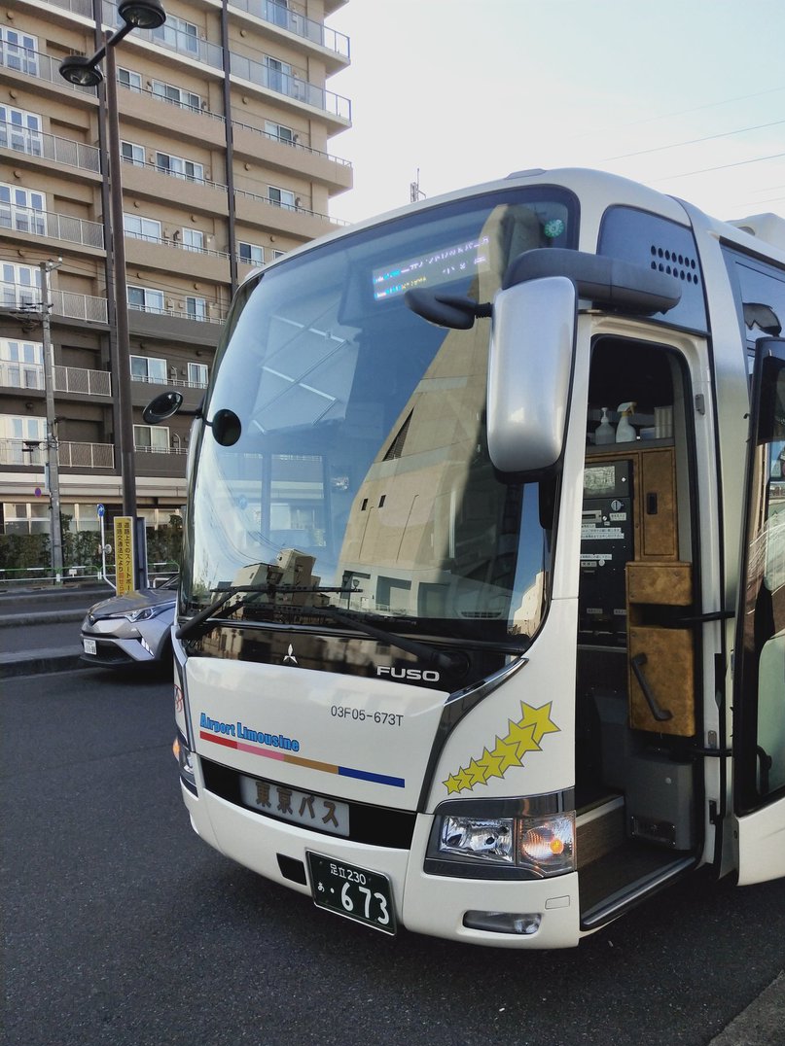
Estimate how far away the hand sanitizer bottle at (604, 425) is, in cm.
378.9
